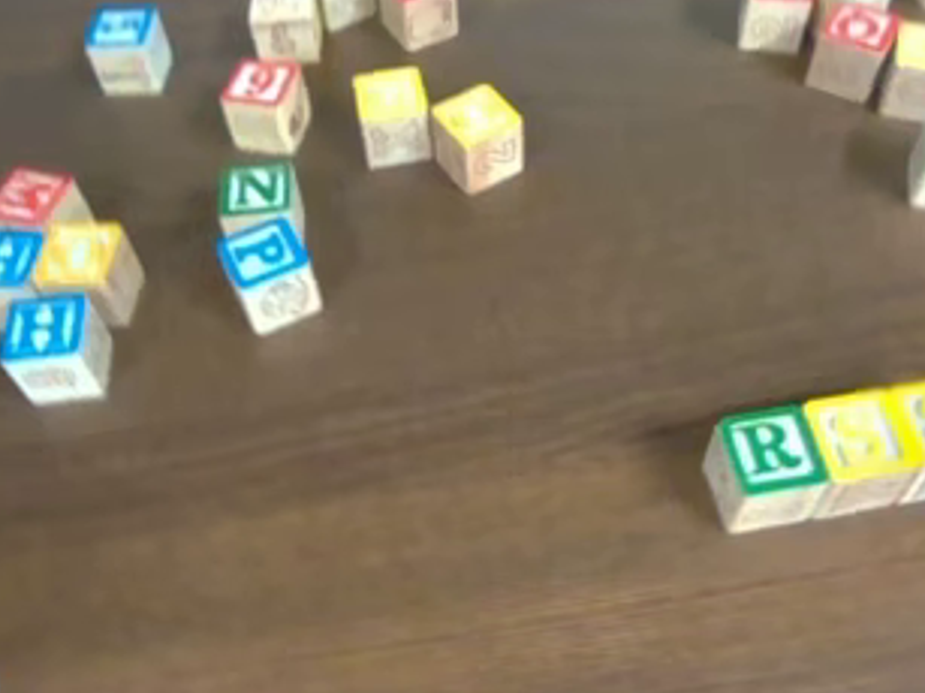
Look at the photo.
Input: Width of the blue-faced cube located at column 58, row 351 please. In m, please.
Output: 0.041 m
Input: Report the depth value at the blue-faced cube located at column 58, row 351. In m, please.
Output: 0.365 m
